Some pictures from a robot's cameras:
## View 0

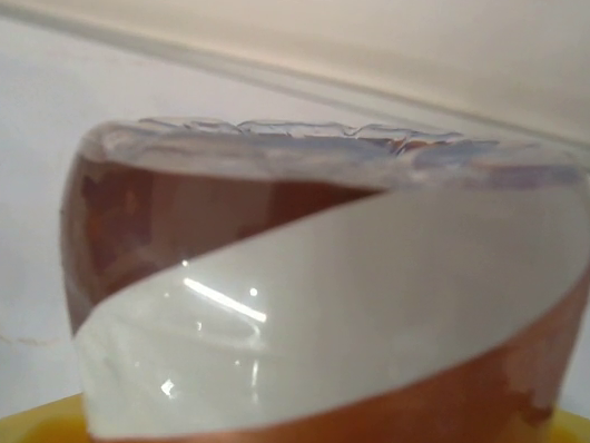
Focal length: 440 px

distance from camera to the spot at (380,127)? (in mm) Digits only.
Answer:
379
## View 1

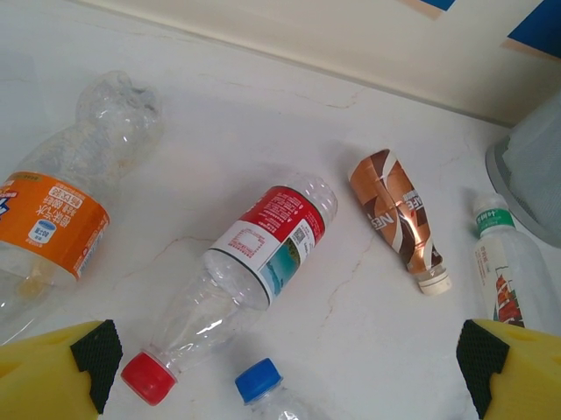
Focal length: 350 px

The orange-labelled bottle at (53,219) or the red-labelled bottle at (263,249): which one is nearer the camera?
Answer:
orange-labelled bottle
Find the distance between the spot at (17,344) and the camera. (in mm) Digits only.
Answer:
77
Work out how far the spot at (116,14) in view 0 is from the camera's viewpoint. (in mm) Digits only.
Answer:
453
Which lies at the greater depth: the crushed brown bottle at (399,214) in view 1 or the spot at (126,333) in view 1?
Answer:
crushed brown bottle at (399,214) in view 1
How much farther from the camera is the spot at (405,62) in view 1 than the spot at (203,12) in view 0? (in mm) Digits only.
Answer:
149
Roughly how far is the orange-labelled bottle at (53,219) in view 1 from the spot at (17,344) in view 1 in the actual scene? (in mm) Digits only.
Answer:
159
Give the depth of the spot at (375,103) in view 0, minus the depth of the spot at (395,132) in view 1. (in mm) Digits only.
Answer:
-124
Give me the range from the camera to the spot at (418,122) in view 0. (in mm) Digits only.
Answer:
378
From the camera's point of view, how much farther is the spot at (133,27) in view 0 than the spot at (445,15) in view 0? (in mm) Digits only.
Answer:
148
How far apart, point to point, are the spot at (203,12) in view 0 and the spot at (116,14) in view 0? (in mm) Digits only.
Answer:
114
